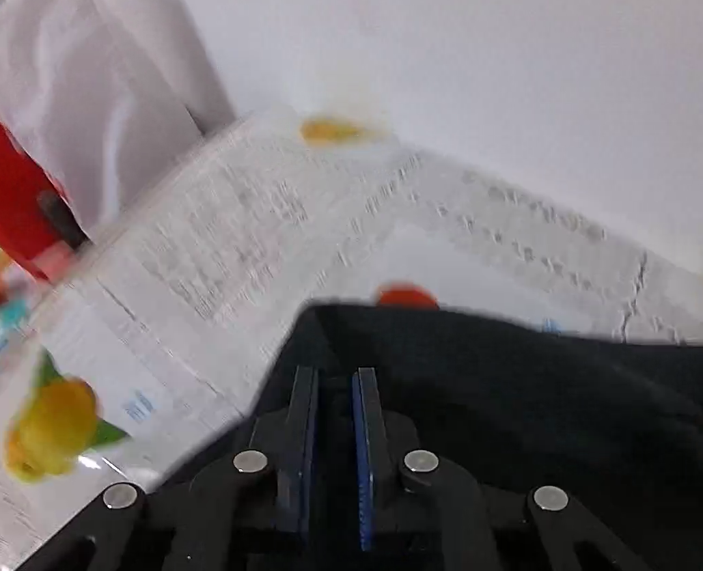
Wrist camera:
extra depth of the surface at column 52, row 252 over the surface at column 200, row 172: 183 mm
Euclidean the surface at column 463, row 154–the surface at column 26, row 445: 283 mm
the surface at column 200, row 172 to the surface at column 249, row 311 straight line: 123 mm
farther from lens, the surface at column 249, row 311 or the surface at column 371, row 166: The surface at column 371, row 166
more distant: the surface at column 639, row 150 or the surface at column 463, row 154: The surface at column 463, row 154
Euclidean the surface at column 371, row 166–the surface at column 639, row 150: 150 mm
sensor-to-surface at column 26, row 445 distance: 158 mm
